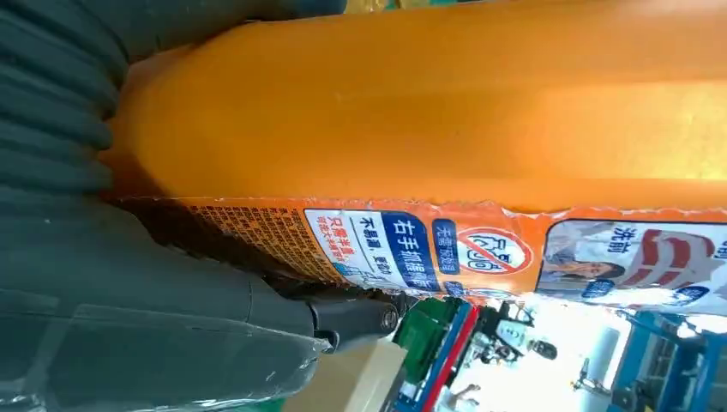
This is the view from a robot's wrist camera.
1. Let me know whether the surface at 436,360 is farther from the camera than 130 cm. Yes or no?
Yes.
